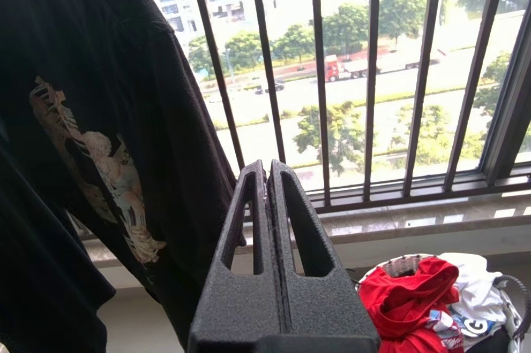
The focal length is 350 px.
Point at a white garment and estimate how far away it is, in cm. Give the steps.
Pixel: (478, 314)
Opposite edges: (467, 253), (485, 338)
Size in the image = sqrt((485 - 467)**2 + (338 - 253)**2) = 87 px
Actual size ~ 20.8 cm
Distance = focal length * actual size / size in the image = 350 * 20.8 / 87 = 83.7 cm
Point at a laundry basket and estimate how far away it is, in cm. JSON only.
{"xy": [402, 263], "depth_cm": 96.3}
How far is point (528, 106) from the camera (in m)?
0.94
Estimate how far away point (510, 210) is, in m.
1.07
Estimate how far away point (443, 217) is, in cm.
111.2
